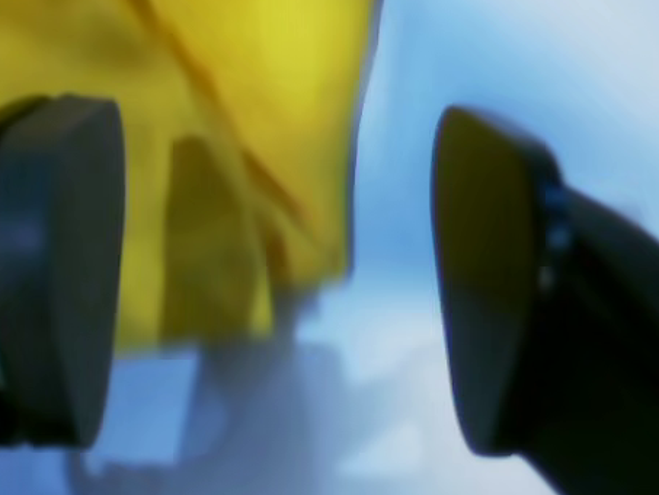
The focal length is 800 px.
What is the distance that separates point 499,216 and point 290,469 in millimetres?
114

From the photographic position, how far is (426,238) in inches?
7.18

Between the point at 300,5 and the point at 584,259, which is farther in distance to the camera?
the point at 300,5

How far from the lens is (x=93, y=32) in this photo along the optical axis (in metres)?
0.174

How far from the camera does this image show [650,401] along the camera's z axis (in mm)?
74

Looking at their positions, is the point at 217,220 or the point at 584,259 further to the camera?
the point at 217,220

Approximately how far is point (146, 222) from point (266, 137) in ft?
0.112

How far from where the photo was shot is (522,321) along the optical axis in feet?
0.287

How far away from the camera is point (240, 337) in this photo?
0.186 meters

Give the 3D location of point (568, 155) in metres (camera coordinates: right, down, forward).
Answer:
(0.052, -0.020, 0.179)

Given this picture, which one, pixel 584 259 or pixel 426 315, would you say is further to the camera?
pixel 426 315

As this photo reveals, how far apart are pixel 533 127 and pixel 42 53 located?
0.111m

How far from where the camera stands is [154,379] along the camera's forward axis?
0.617 feet

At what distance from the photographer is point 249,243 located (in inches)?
7.12

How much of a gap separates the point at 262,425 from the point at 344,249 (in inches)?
1.82

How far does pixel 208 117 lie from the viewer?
175mm

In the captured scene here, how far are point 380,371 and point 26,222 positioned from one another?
11.7cm

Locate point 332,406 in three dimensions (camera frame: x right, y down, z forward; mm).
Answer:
(0, 37, 188)

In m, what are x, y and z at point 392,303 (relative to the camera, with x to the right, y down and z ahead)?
(0.014, 0.013, 0.184)

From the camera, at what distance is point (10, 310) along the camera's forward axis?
3.26 inches
